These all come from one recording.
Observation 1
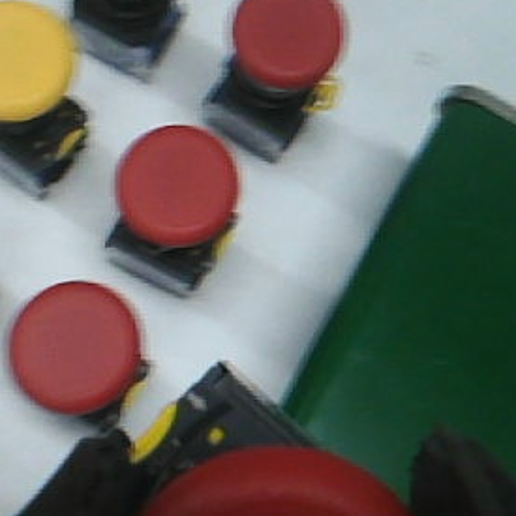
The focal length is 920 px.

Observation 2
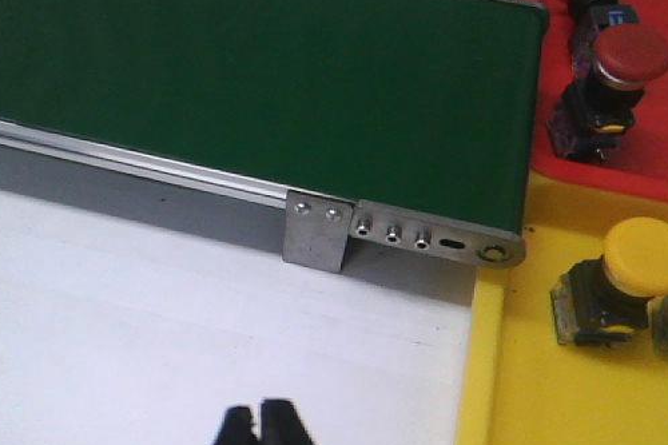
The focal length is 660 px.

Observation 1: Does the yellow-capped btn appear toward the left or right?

left

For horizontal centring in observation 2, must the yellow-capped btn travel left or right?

left

